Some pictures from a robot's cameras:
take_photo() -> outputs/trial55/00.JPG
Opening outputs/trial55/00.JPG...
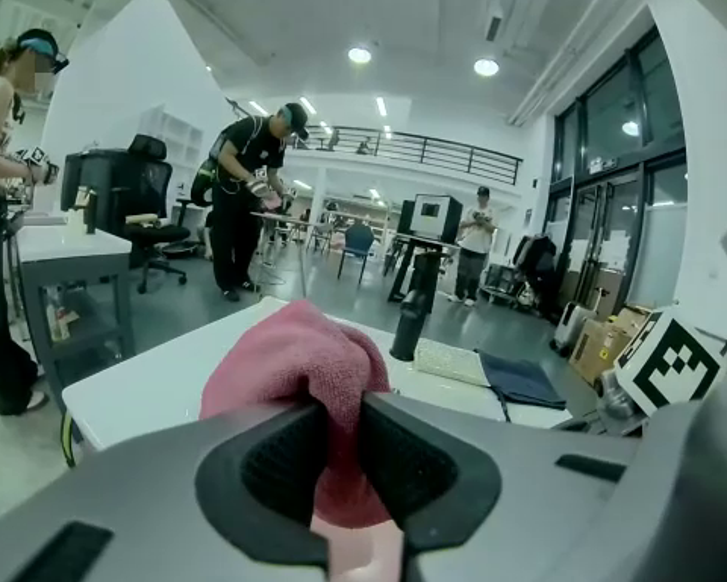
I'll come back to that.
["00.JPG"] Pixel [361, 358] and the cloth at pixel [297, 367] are 31 millimetres apart.
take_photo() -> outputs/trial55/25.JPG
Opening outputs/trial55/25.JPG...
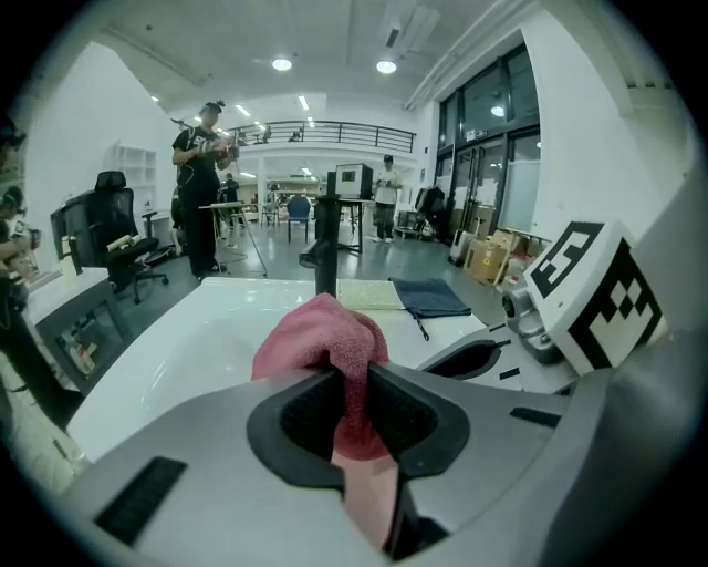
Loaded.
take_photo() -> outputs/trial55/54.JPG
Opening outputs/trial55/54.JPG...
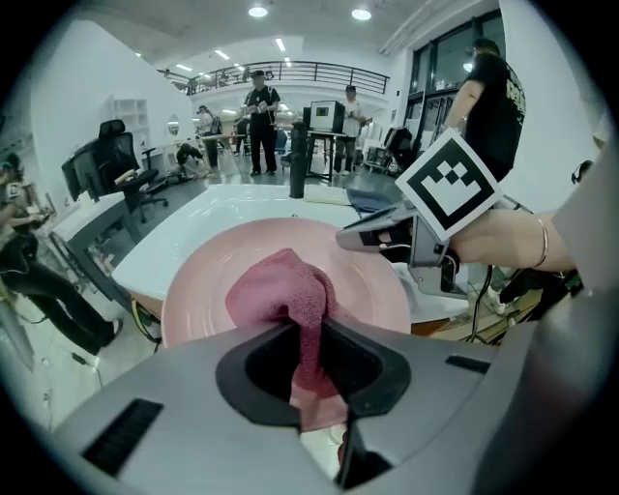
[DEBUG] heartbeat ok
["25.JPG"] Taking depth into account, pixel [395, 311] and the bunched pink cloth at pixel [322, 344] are 235 millimetres apart.
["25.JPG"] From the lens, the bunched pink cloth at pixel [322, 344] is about 96 millimetres away.
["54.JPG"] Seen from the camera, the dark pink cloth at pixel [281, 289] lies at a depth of 103 millimetres.
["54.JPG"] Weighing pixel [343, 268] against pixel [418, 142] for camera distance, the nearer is pixel [343, 268].
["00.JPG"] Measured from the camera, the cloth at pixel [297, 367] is 96 millimetres away.
